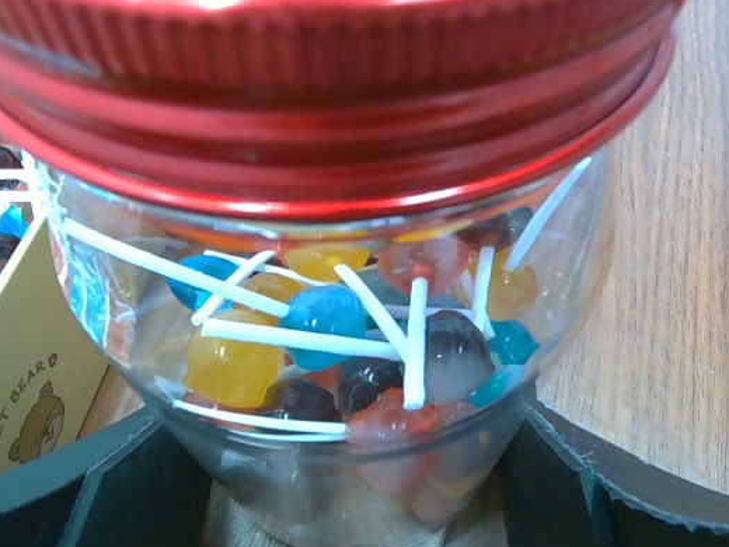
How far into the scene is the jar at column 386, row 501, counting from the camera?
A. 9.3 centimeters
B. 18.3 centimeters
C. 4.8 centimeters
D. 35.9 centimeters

A. 9.3 centimeters

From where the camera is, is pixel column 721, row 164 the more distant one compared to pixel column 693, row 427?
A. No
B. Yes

B. Yes

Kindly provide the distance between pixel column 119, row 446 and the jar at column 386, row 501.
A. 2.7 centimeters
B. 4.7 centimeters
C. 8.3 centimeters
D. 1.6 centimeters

B. 4.7 centimeters

